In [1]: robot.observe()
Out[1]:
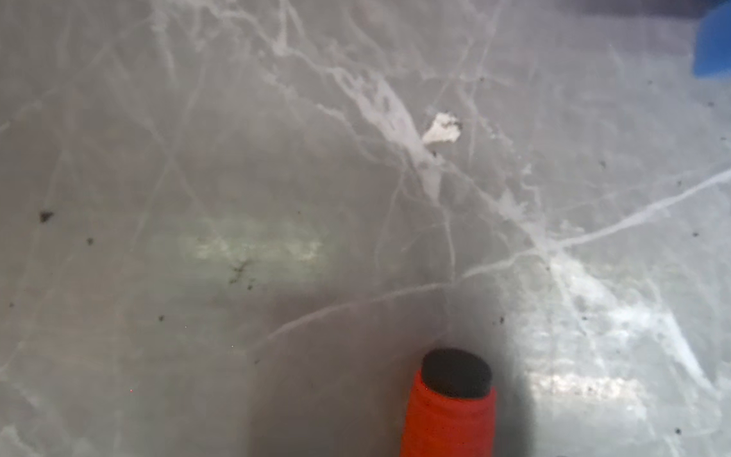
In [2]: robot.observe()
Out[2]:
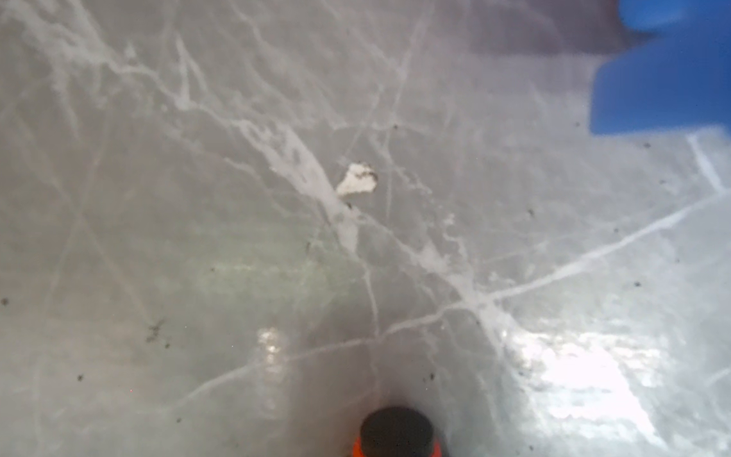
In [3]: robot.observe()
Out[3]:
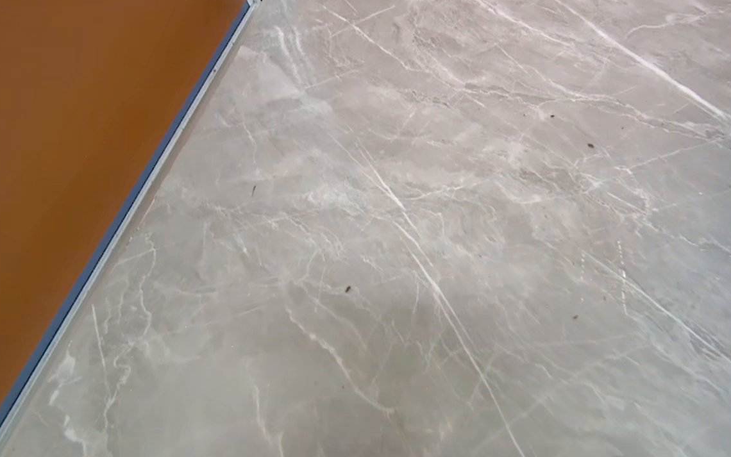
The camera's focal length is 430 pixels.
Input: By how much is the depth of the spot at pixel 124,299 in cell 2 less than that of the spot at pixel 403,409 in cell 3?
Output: 0.115m
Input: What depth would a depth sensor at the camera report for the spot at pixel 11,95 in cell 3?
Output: 0.295m
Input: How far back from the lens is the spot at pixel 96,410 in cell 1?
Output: 0.104m
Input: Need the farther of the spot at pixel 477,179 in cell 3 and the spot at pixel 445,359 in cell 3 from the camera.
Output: The spot at pixel 477,179 in cell 3
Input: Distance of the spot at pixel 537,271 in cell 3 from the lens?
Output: 0.230m
